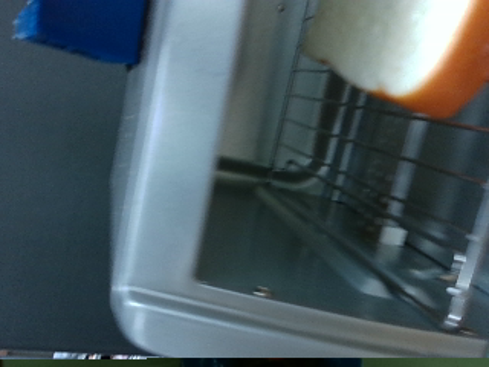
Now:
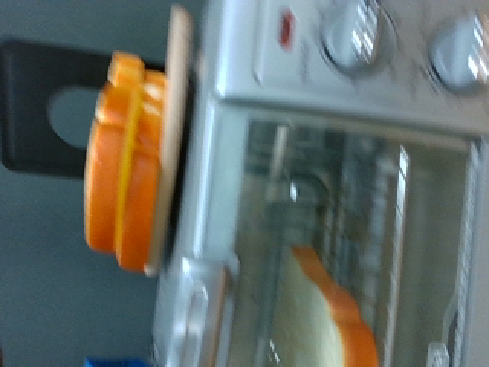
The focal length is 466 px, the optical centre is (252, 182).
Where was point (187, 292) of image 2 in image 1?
out of view
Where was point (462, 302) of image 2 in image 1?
out of view
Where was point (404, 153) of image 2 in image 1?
out of view
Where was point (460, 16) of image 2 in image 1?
out of view
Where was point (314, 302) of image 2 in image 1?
out of view
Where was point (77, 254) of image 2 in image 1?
out of view
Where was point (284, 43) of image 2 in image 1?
out of view
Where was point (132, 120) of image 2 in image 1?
out of view
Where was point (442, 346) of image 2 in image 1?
out of view
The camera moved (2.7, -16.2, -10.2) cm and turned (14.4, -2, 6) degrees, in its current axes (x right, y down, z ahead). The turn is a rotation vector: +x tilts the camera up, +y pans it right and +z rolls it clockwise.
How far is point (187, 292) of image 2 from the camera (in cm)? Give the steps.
Same point in image 1: out of view, so can't triangulate
Estimated depth ≈ 20.8 cm
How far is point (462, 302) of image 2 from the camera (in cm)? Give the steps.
Same point in image 1: out of view, so can't triangulate
Estimated depth ≈ 27.4 cm
